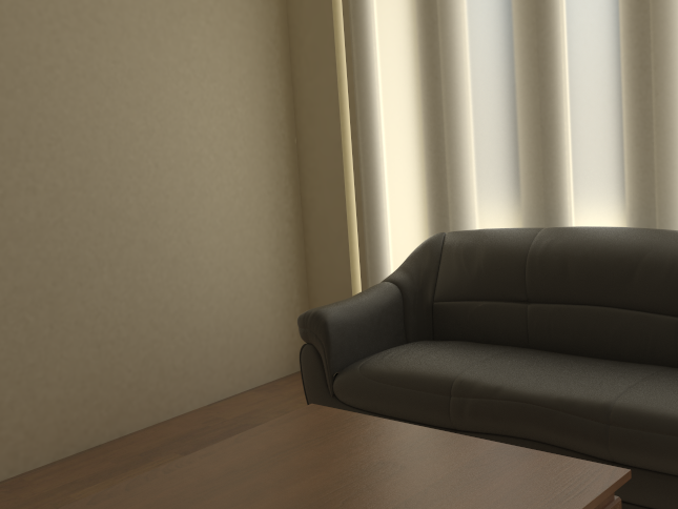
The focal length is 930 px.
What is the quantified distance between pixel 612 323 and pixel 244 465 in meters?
1.68

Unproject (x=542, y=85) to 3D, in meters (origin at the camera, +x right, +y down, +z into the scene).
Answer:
(0.94, -0.78, 4.21)

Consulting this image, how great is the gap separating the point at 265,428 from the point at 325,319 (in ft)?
3.16

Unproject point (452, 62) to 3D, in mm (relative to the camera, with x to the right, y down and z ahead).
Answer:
(558, -943, 4525)

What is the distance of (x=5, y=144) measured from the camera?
13.3 ft

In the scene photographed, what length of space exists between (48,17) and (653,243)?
9.11ft

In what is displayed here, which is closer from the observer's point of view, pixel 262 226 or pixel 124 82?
pixel 124 82

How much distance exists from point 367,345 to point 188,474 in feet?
4.96

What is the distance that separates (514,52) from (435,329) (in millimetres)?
1345

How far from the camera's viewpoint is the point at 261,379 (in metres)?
5.25

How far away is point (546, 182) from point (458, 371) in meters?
1.16

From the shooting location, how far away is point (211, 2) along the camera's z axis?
15.9ft

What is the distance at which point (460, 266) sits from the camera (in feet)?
13.8

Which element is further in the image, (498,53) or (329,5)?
(329,5)

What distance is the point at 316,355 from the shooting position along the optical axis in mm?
4023

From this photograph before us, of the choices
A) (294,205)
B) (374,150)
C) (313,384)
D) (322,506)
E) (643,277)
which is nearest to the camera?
(322,506)

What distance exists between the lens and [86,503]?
2599 millimetres

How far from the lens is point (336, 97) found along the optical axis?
5.09 m

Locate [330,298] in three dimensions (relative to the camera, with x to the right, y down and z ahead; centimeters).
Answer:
(-5, 25, 537)

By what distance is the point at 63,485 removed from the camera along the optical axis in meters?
4.04

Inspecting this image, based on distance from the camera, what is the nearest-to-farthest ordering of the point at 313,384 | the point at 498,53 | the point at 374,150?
the point at 313,384 → the point at 498,53 → the point at 374,150

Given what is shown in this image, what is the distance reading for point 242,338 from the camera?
5.13 meters

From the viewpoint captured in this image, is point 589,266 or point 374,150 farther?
point 374,150
